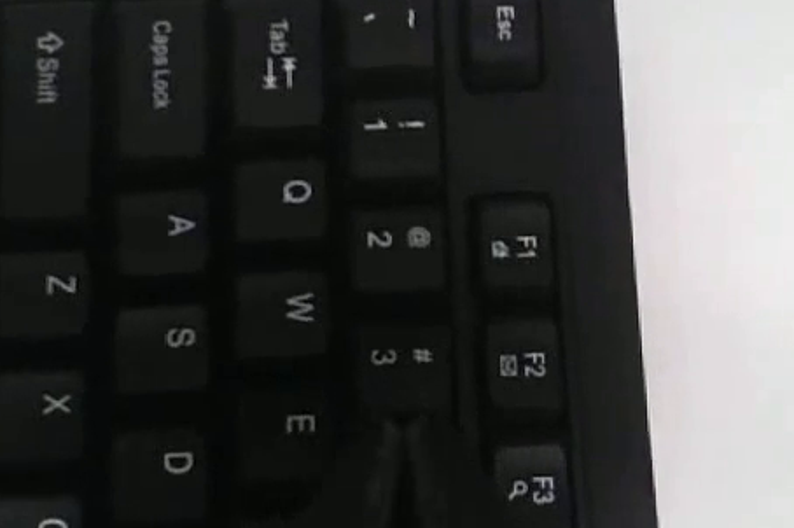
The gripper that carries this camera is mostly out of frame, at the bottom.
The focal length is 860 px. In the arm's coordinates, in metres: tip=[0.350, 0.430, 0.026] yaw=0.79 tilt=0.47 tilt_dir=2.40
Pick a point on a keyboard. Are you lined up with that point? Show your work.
Keyboard: at (95, 250)
Going straight down, the gripper lands at: (400, 512)
Error right in the image ≈ -0.050 m
Error up in the image ≈ 0.041 m
Image right, in the arm's axes = (cos(yaw), sin(yaw)) = (cos(0.79), sin(0.79)) = (0.704, 0.710)
Image up, in the arm's axes = (-sin(yaw), cos(yaw)) = (-0.710, 0.704)
Move = error right * image right + error up * image up = -0.050 * (0.704, 0.710) + 0.041 * (-0.710, 0.704) = (-0.064, -0.007) m
Goal = tip + move = (0.350, 0.430) + (-0.064, -0.007) = (0.286, 0.423) m
Length of the move = sqrt((-0.064)^2 + (-0.007)^2) = 0.064 m
Lined up (within 0.02 m)? 0.064 >= 0.02, so no
